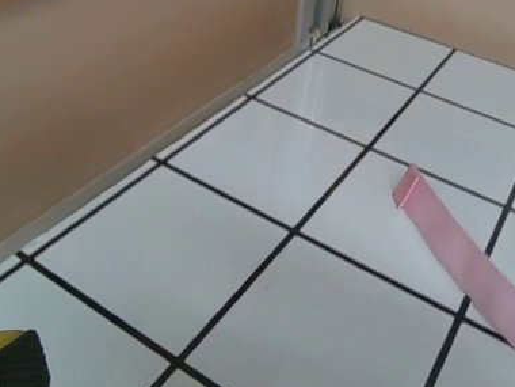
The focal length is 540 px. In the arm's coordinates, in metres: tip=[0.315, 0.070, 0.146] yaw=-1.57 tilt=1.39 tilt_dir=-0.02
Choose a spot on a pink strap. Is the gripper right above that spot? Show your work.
Pink strap: pixel (477, 272)
Where the gripper would land: below the image
Gap right in the image ≈ 0.113 m
Gap up in the image ≈ 0.147 m
Image right, in the arm's axes = (cos(yaw), sin(yaw)) = (cos(-1.57), sin(-1.57)) = (0.001, -1.000)
Image up, in the arm's axes = (-sin(yaw), cos(yaw)) = (1.000, 0.001)
Move = gap right × image right + gap up × image up = 0.113 × (0.001, -1.000) + 0.147 × (1.000, 0.001) = (0.147, -0.113) m
New position = tip + move = (0.315, 0.070) + (0.147, -0.113) = (0.462, -0.043) m
Distance to move = √(0.147² + (-0.113)²) = 0.185 m
Lined up (within 0.02 m)? 0.185 ≥ 0.02, so no
